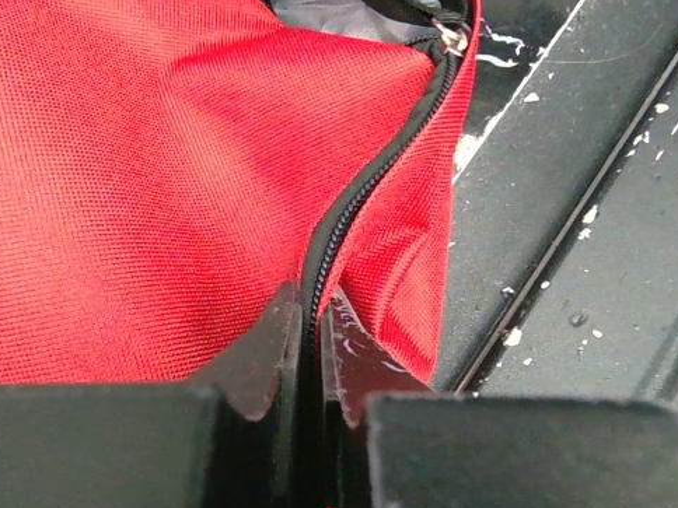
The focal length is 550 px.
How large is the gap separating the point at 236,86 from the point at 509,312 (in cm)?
11.6

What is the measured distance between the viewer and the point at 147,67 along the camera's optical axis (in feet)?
0.48

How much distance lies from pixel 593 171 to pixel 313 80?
122 millimetres

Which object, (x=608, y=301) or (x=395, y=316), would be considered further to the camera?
(x=608, y=301)

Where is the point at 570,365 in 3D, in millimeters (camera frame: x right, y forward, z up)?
(72, 174, -35)

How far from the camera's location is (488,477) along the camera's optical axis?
0.109 feet

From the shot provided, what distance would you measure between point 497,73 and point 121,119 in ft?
0.44

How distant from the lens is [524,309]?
0.18m

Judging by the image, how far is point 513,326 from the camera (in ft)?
0.58

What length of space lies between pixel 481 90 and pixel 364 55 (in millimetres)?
68

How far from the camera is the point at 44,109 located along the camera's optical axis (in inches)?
5.21

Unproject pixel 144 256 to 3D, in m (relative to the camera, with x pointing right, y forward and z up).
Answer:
(-0.049, 0.136, -0.001)

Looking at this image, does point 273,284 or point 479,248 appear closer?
point 273,284

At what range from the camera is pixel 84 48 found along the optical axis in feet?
0.46

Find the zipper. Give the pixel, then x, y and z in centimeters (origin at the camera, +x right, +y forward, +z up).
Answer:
(371, 182), at (0.7, 12.6, 1.7)

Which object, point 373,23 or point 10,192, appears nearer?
point 10,192

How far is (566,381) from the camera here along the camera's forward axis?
0.568ft

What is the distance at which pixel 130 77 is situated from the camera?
14.5cm
